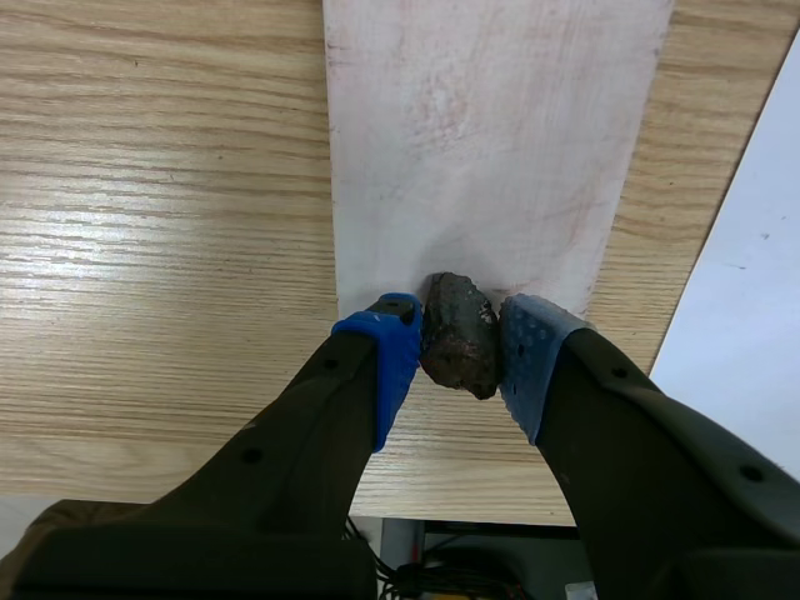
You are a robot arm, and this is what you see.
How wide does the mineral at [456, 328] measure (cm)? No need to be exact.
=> 2 cm.
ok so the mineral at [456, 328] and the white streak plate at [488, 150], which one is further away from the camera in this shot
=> The mineral.
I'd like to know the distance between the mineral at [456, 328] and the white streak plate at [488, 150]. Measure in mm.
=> 44 mm.
